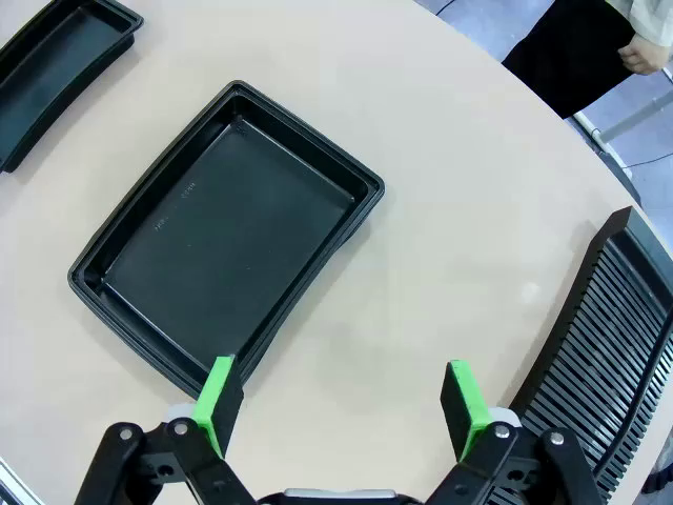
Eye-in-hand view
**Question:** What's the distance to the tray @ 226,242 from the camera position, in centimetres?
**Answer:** 25.9 cm

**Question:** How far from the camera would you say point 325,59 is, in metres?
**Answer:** 0.294 m

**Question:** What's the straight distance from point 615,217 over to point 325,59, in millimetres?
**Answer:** 308 mm

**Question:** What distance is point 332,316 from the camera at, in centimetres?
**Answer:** 26.3 cm

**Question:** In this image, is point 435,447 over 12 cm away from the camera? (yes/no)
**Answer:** yes

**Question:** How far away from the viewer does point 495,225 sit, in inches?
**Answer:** 11.6 in

